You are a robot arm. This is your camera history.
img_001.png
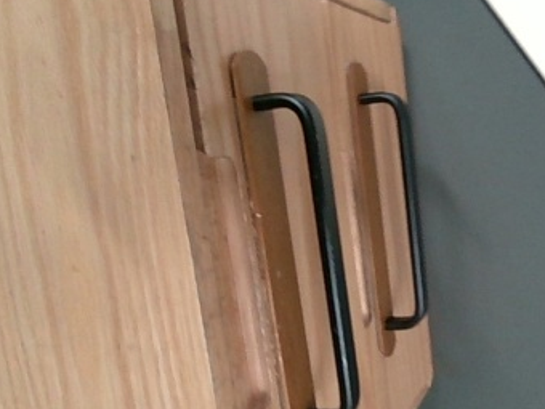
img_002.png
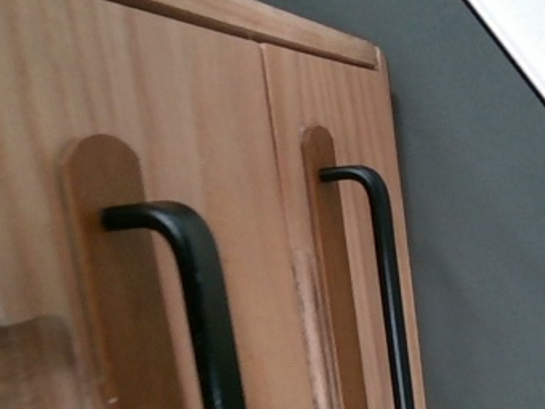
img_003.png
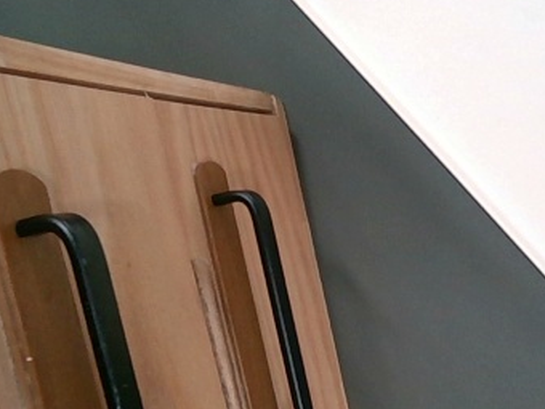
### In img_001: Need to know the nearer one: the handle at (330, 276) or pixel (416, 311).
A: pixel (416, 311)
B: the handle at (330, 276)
B

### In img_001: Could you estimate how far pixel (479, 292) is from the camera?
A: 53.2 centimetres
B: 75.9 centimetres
A

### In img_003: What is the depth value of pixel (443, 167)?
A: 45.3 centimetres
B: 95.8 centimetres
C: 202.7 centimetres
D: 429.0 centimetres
A

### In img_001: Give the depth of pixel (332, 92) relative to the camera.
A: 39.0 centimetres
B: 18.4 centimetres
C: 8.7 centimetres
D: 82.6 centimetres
A

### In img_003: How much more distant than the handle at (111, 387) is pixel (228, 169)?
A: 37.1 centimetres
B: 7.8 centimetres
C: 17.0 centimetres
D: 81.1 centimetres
C

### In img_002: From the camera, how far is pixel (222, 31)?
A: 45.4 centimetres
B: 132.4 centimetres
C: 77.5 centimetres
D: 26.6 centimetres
D

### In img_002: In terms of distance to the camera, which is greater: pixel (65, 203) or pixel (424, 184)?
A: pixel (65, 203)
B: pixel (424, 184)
B

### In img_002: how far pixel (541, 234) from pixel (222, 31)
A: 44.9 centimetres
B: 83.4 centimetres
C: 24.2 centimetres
C

